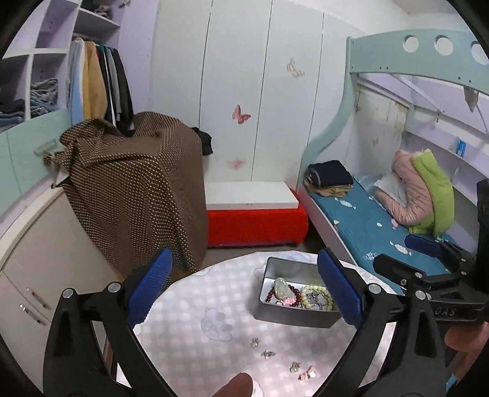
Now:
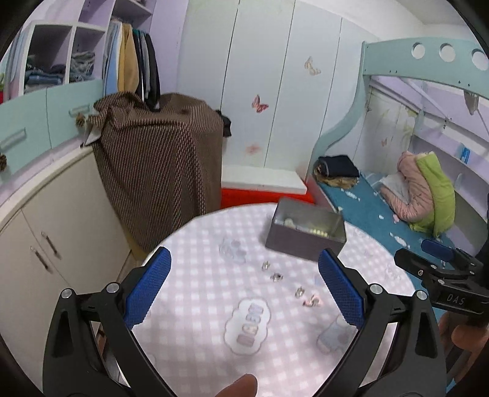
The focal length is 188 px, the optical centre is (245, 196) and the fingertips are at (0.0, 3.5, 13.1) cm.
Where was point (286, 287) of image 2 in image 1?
[279, 363]
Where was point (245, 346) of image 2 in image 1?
out of view
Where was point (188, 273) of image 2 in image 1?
[171, 356]
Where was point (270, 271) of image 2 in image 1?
[260, 348]
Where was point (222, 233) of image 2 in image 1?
[203, 304]
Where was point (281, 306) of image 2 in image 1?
[274, 384]
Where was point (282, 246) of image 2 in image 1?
[273, 318]
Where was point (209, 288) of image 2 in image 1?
[195, 372]
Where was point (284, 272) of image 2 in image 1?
[276, 347]
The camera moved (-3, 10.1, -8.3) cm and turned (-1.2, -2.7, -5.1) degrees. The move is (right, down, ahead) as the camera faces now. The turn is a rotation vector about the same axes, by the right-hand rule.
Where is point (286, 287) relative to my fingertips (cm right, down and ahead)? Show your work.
In image 1: (279, 363)
Lens distortion: too large to triangulate
Estimated depth: about 28.2 cm
Right of the camera: about 6.9 cm
Down from the camera: about 15.2 cm
From the fingertips = (right, down, depth) - fingertips = (6.9, 15.2, 28.2) - (0.0, 3.5, 13.1) = (6.9, 11.7, 15.1) cm
Between the fingers? no
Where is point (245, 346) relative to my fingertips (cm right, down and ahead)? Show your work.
In image 1: out of view, so can't triangulate
Estimated depth: about 19.0 cm
Right of the camera: about 0.1 cm
Down from the camera: about 19.9 cm
From the fingertips = (right, down, depth) - fingertips = (0.1, 19.9, 19.0) - (0.0, 3.5, 13.1) = (0.1, 16.4, 5.9) cm
Between the fingers? no
